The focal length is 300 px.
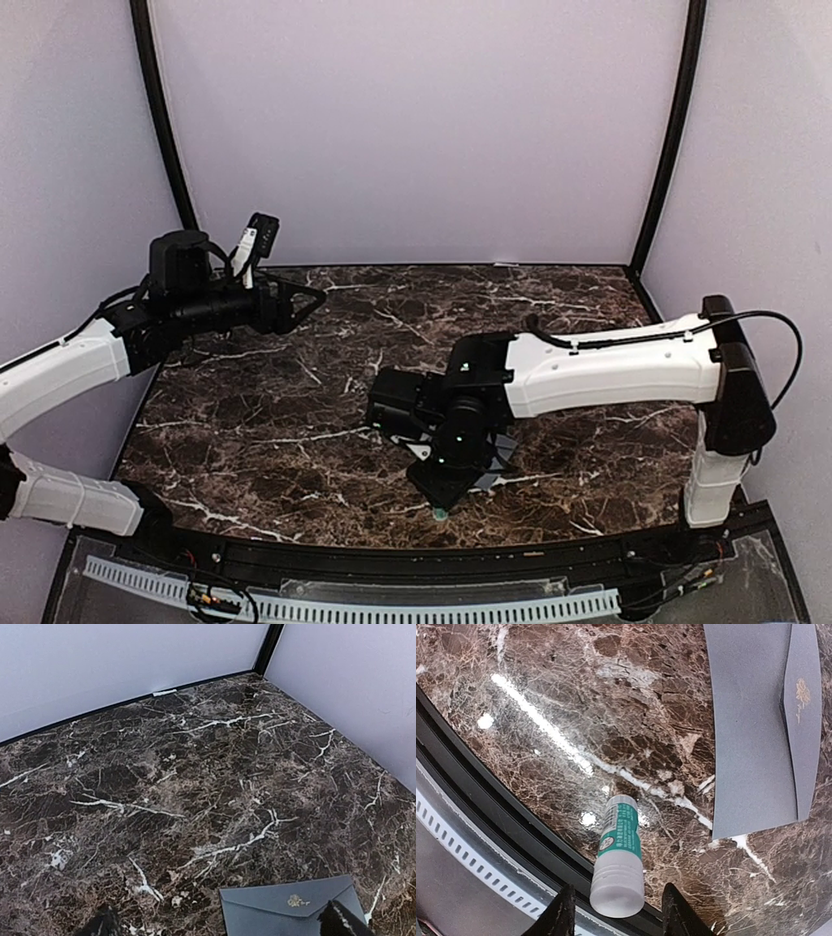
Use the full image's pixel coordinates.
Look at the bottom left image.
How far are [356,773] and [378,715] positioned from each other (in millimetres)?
213

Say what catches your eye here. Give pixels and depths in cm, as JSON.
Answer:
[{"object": "envelope", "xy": [276, 927], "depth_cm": 35.3}]

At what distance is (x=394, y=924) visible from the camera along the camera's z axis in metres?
0.39

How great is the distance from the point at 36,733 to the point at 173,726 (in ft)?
0.86

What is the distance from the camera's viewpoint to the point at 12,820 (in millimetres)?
362

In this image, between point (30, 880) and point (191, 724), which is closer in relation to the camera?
point (30, 880)

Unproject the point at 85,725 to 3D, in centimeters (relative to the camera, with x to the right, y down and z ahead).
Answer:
(-22.7, -9.8, 52.5)

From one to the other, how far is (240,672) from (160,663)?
12.12 inches

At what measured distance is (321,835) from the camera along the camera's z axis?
48.6 cm

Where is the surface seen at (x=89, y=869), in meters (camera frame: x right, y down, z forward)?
(-0.149, 0.114, 0.352)

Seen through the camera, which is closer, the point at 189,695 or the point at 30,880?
the point at 30,880

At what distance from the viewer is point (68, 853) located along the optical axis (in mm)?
358

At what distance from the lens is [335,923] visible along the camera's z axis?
0.271ft

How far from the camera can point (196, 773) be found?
51.4 cm

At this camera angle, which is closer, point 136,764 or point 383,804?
point 136,764

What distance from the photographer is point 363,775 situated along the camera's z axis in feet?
2.10

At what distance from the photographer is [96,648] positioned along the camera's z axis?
1.606ft

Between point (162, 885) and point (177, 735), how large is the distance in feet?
0.98
